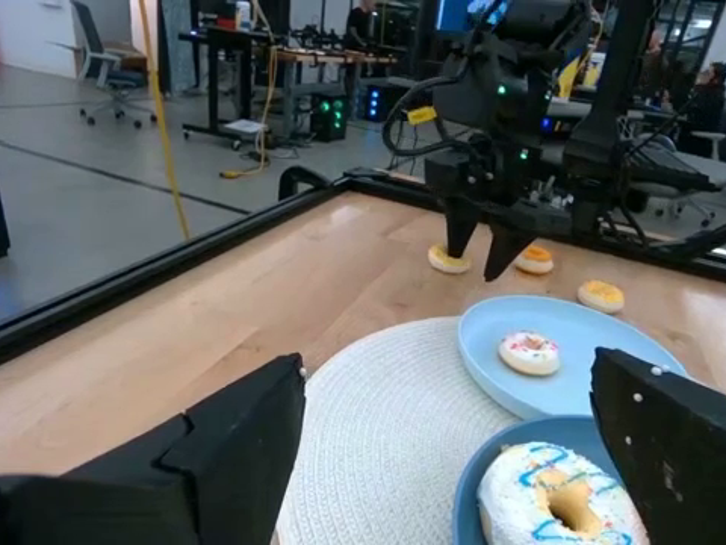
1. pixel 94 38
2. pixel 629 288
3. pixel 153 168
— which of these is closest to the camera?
pixel 629 288

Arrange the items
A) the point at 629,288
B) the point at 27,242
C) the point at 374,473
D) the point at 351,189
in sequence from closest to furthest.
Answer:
1. the point at 374,473
2. the point at 629,288
3. the point at 351,189
4. the point at 27,242

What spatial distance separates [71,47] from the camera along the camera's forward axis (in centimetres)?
485.1

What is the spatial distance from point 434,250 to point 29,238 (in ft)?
7.972

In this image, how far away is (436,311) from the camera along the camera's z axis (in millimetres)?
472

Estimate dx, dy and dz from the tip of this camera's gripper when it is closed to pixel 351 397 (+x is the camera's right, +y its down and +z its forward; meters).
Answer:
(-0.026, 0.067, 0.234)

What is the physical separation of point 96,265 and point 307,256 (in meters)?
1.980

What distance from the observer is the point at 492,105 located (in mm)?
399

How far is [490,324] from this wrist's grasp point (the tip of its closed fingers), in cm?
34.6

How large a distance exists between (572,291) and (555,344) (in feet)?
0.601

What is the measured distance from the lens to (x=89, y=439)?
0.291 metres

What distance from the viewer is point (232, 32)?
395.2 centimetres

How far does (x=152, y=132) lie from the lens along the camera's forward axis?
445.0 cm

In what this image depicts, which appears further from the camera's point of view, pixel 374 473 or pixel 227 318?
pixel 227 318

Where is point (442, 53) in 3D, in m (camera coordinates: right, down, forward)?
(0.207, -0.565, 1.256)

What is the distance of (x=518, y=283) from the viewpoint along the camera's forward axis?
554 mm

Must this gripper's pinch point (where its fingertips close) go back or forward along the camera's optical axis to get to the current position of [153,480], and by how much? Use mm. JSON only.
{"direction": "back", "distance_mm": 51}

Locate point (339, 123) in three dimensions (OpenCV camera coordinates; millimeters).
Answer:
(-217, -1431, 4746)

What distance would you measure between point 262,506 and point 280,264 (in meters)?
0.455

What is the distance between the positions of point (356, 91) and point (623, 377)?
5.253m

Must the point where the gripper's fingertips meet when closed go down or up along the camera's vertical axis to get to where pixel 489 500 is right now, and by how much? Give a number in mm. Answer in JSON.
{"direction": "down", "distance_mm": 91}

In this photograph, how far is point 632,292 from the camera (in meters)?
0.570

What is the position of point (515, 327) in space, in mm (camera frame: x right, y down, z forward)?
(141, 51, 443)

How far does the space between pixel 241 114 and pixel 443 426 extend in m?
4.589

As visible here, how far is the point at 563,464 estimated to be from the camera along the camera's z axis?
0.250 m

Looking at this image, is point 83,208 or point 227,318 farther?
point 83,208
